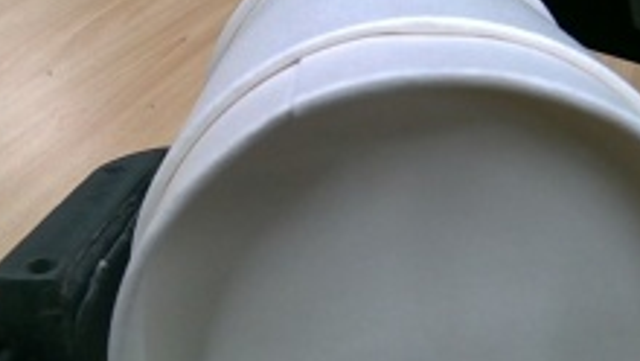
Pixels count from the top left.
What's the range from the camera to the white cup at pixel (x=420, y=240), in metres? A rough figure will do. I'd say 0.07 metres.
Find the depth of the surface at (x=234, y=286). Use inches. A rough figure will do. The camera is 3 inches from the surface at (x=234, y=286).
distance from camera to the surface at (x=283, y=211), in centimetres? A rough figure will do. Roughly 6 centimetres.
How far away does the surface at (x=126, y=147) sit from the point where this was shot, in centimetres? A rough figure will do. 34 centimetres from the camera.
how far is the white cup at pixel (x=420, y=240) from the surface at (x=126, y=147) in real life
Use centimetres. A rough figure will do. Around 30 centimetres.
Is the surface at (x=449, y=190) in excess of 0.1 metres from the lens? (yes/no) no
